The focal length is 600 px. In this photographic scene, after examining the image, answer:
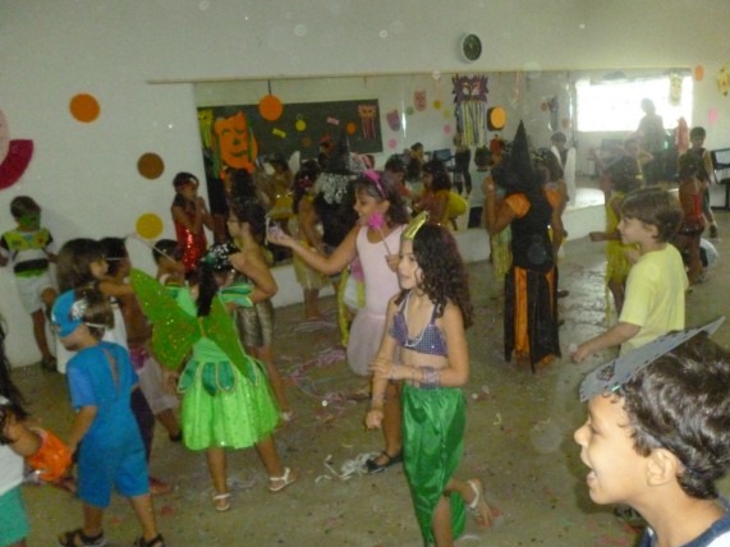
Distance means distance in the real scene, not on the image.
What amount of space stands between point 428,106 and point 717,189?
6861 mm

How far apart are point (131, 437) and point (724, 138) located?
12.2 meters

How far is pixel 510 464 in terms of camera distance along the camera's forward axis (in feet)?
11.2

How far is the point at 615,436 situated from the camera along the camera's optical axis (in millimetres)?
1138

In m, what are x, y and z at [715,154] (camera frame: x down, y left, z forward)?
(-2.20, -6.44, 10.99)

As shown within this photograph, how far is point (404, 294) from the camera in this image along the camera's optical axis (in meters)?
2.41

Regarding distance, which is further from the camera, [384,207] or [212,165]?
[212,165]

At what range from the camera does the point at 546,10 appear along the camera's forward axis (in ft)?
28.0

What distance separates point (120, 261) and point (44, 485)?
147cm

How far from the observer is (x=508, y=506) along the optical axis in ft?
9.91

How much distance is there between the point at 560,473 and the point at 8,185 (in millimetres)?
5171

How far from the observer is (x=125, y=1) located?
575cm

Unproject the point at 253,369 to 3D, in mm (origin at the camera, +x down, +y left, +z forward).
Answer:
(474, 545, 2968)

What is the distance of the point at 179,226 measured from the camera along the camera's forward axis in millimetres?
5851

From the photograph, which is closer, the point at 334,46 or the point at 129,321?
the point at 129,321

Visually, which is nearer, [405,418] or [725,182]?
[405,418]

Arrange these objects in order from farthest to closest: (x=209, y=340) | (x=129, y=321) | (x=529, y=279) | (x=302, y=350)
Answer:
(x=302, y=350) > (x=529, y=279) > (x=129, y=321) > (x=209, y=340)

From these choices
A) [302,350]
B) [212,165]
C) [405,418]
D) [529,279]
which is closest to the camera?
[405,418]

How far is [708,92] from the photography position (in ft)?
35.6

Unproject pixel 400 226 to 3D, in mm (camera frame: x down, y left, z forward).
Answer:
(-261, -201, 3382)

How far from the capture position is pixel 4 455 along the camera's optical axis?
6.83 ft

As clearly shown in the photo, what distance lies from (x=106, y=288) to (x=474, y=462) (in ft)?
7.36

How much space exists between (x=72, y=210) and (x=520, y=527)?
4.93 meters
